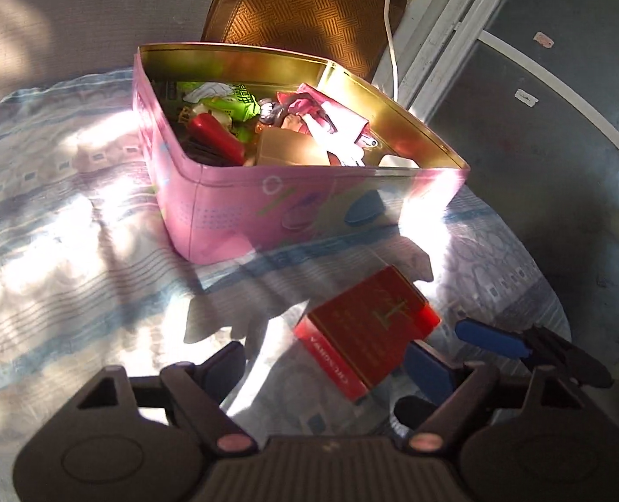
**Where along the depth axis is the red box near x=366, y=333, counting from the camera? Tell me briefly.**
18.0 cm.

**Camera-to-point x=399, y=376 range? Tell me briefly.**
I'd say 19.2 cm.

**What is the depth value of point x=304, y=322? Tell me briefly.**
17.7 cm, roughly.

**Estimate the extra distance from the camera to point x=276, y=157 compared with point x=279, y=322. Tell me briefly.**
8.8 cm.

**the depth at point x=311, y=225? Tell me briefly.**
Depth: 23.2 cm.

**The open pink tin near x=245, y=216 and point x=373, y=143: which one is nearer to the camera? Tell me briefly.**
The open pink tin near x=245, y=216 is in front.

